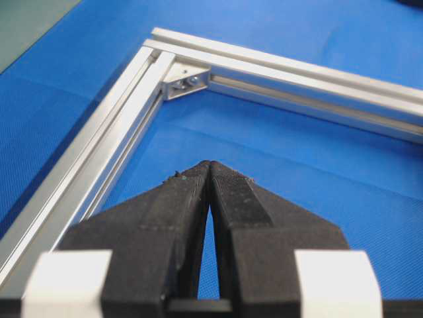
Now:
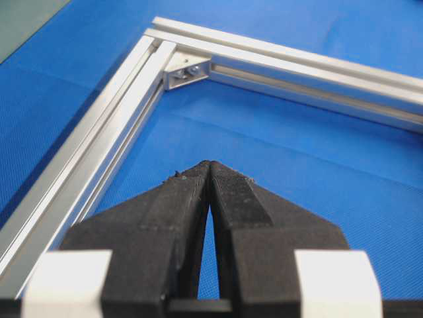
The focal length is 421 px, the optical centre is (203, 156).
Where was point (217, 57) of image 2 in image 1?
[216, 68]
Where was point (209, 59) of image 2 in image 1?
[208, 69]
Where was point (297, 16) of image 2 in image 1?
[296, 27]
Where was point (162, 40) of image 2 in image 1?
[162, 51]
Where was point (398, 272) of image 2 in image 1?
[399, 284]
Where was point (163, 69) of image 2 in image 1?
[162, 79]
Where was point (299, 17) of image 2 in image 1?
[297, 28]
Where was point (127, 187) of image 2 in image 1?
[127, 198]
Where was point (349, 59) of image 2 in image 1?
[348, 70]
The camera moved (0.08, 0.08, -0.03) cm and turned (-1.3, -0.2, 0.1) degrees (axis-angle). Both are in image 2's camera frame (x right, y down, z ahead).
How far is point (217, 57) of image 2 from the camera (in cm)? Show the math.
Match in image 1: (216, 68)
Lens distortion: small
Without the rotation = (216, 68) rotated by (1.3, 0.2, -0.1) degrees = (217, 58)
Disparity in y = 58 - 57 = 1 px, too small to triangulate
Depth ≈ 33.1 cm
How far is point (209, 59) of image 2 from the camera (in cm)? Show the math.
Match in image 1: (208, 69)
Lens distortion: small
Without the rotation = (208, 69) rotated by (1.3, 0.2, -0.1) degrees = (209, 59)
Disparity in x = 209 - 209 = 0 px, too small to triangulate
Depth ≈ 33.2 cm
